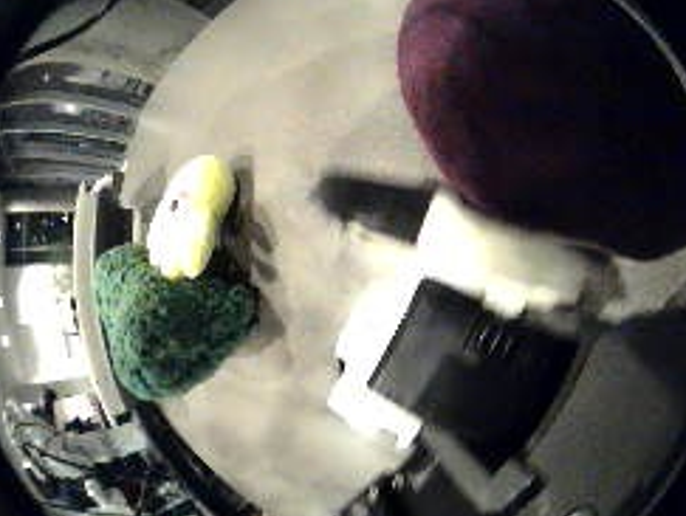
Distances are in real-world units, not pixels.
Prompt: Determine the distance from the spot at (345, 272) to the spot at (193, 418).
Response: 35.8 centimetres

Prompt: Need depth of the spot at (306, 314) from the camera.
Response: 12.2 centimetres

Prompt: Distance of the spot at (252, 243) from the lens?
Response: 14.3 centimetres

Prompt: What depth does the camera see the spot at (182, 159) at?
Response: 21.2 centimetres

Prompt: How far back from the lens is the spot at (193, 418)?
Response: 23.1 centimetres

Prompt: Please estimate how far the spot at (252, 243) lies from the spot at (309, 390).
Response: 10.7 centimetres

